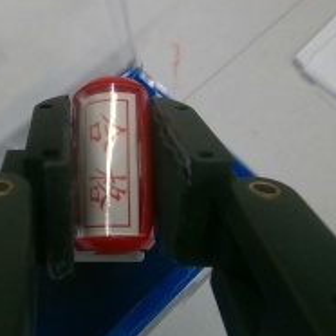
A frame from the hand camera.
Please estimate how far the stamp near (111,169) lies from the spot at (172,25). Give it in millimeters. A rough figure will do. Don't use digits.
Answer:
One hundred thirty-two millimetres.
I want the depth gap: how far behind the stamp near (111,169) is the spot at (197,33) (millimeters)? A rough figure will do. Don't use digits.
Answer:
One hundred nine millimetres.
At what distance from the camera does the spot at (113,237) appear (millimeters)? A rough figure will do. Don't use digits.
Answer:
One hundred millimetres.
